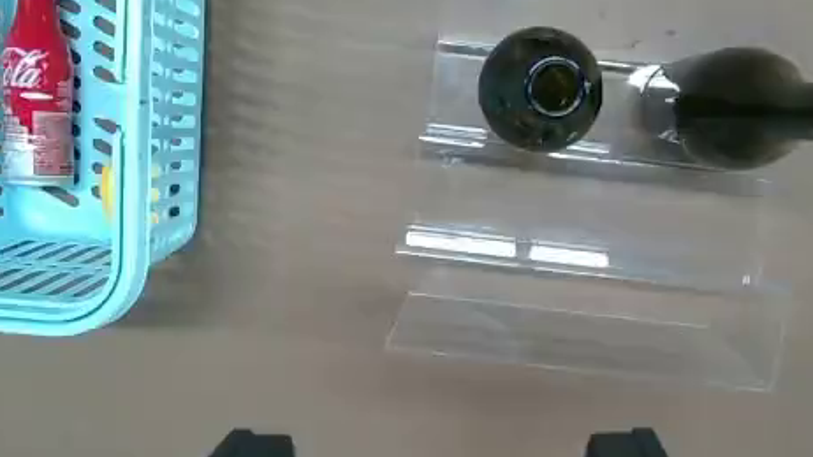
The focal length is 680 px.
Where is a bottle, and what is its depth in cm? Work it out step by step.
Location: (738, 108)
Edges: (762, 49), (777, 159)
Apparent size = √((777 - 762)² + (159 - 49)²) = 111 px
Physical size ≈ 7.1 cm
Distance = focal length × physical size / apparent size = 680 × 7.1 / 111 = 43.5 cm
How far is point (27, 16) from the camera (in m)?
0.571
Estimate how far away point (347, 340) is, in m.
0.649
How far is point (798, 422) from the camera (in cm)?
65.8
